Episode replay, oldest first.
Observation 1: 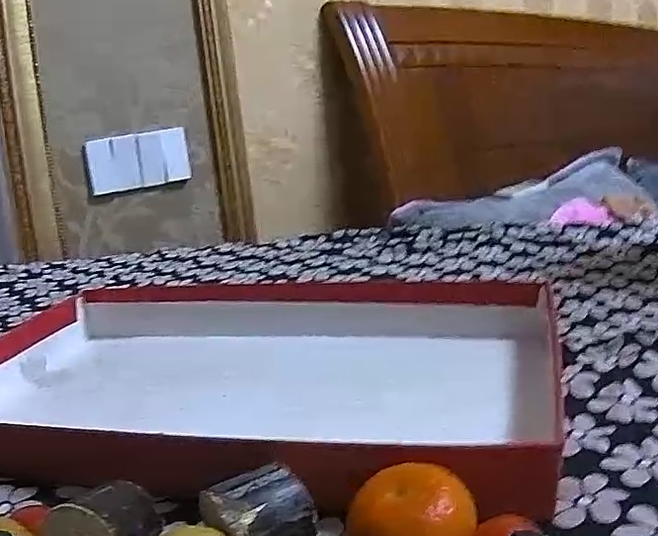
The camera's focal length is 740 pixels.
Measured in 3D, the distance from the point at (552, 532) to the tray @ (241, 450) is 120 mm.
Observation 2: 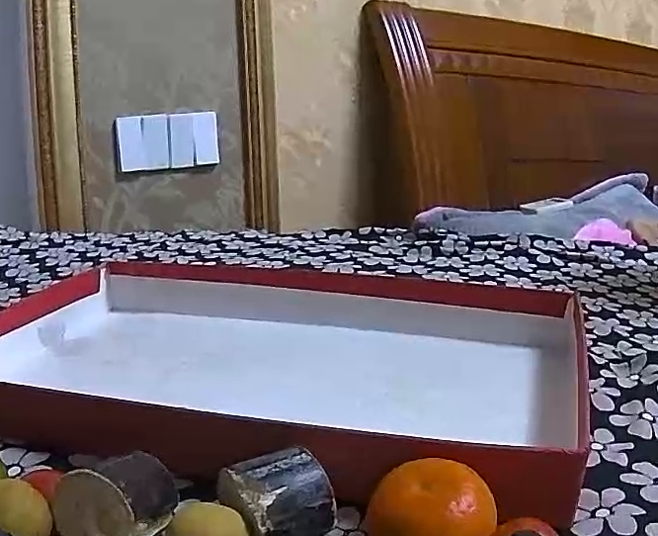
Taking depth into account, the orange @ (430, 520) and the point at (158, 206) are 1033 mm apart.
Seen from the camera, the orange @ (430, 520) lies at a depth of 221 mm.
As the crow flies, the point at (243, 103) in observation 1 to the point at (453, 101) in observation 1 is 435 mm.
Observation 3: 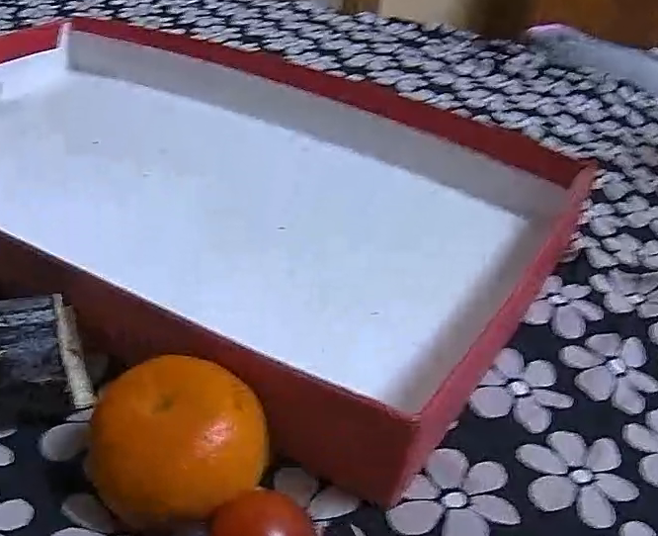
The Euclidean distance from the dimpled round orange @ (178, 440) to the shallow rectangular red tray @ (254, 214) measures 152 mm.
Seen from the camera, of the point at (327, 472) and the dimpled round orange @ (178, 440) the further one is the point at (327, 472).
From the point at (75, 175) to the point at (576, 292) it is 217 mm.
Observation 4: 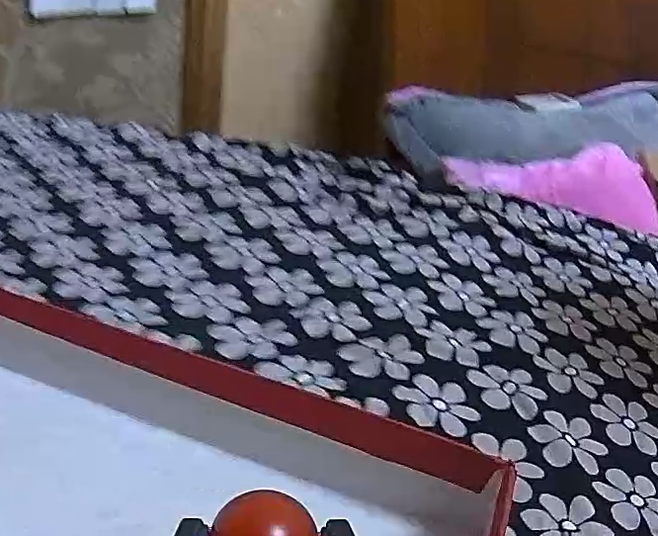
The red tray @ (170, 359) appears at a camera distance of 252 mm.
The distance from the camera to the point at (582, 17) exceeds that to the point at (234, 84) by 184 mm.
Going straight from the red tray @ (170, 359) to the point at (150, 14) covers 838 mm.
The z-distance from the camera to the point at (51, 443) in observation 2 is 306 mm.
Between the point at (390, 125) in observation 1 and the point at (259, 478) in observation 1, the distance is 1173 mm.
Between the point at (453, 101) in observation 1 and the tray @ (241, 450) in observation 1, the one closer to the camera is the tray @ (241, 450) in observation 1.
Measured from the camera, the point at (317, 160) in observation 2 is 1380 mm away.
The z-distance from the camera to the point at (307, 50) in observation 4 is 1158 mm.
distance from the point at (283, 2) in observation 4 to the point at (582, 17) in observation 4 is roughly 589 mm
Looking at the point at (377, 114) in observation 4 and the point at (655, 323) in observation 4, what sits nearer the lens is the point at (655, 323) in observation 4.
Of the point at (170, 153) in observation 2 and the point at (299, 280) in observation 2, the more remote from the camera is the point at (170, 153) in observation 2.
